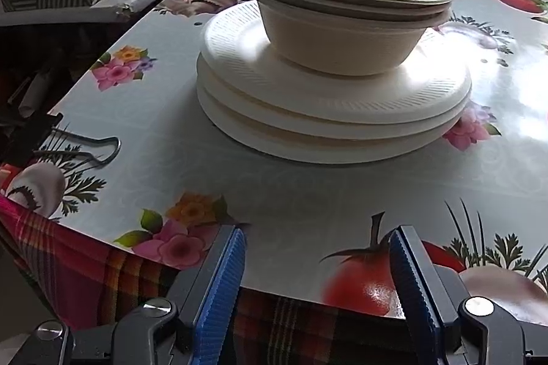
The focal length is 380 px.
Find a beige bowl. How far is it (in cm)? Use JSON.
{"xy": [321, 42], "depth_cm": 19.1}
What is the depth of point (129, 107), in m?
0.228
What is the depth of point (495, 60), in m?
0.278
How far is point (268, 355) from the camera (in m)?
0.133
